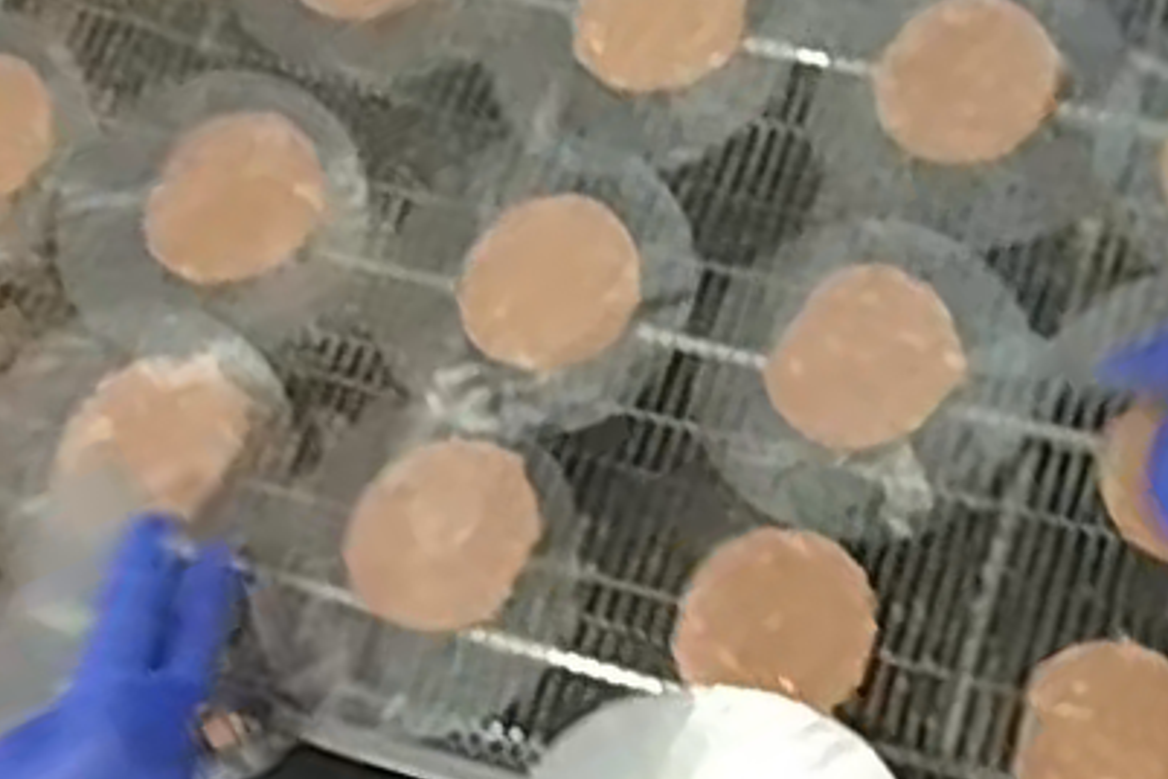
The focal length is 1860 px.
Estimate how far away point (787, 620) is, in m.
0.637
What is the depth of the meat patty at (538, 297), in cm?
69.4
